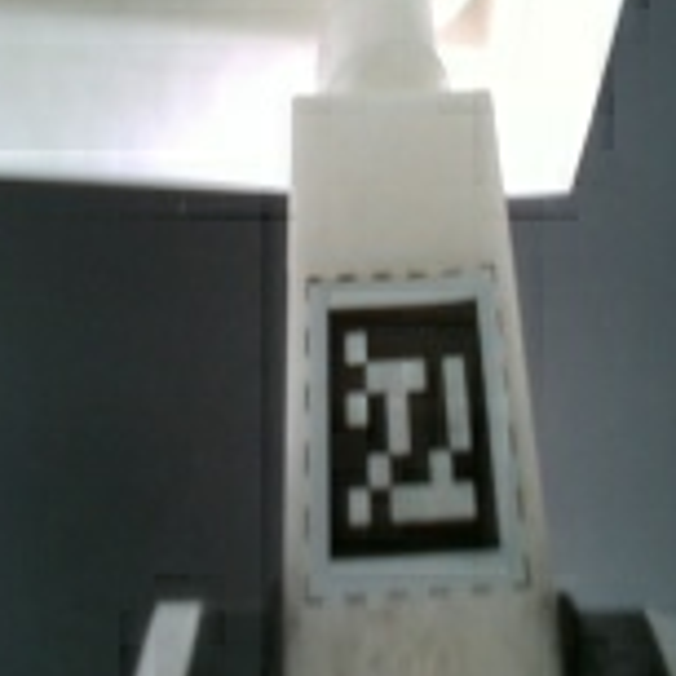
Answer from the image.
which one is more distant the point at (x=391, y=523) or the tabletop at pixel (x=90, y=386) the tabletop at pixel (x=90, y=386)
